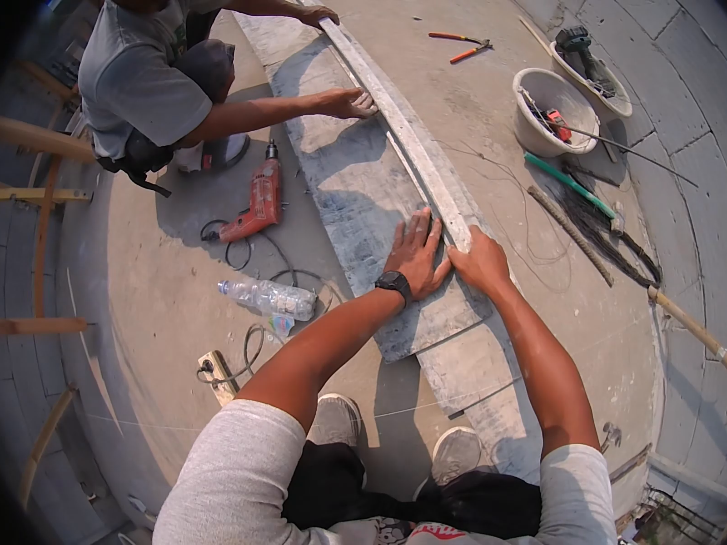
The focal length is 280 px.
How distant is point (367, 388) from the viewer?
0.584m

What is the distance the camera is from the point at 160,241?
2.212ft

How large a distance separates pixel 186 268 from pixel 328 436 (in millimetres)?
566

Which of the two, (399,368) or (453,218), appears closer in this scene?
(453,218)

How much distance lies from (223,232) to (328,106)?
37.5 cm

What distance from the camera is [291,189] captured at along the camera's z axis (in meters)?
0.648

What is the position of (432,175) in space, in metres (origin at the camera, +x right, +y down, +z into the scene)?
(0.124, -0.178, 0.481)

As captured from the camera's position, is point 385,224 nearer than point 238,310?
Yes

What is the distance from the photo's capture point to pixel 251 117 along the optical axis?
0.439m

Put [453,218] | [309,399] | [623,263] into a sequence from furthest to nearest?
[623,263] → [453,218] → [309,399]

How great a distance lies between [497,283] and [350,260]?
0.286 meters

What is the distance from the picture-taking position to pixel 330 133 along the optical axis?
23.29 inches

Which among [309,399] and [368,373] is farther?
[368,373]

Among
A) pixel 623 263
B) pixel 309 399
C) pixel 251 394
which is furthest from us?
pixel 623 263

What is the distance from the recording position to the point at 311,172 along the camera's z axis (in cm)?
58.7

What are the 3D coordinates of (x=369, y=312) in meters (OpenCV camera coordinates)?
(0.008, 0.058, 0.403)

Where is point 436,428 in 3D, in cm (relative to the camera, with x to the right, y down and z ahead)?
(16.1, 35.5, 55.1)

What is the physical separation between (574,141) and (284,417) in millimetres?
848

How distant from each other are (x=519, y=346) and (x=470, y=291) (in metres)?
0.189

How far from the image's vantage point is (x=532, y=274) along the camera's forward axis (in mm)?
571

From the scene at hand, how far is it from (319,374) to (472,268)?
28.1 cm

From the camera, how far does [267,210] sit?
593 mm

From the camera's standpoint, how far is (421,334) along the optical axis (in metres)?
0.526
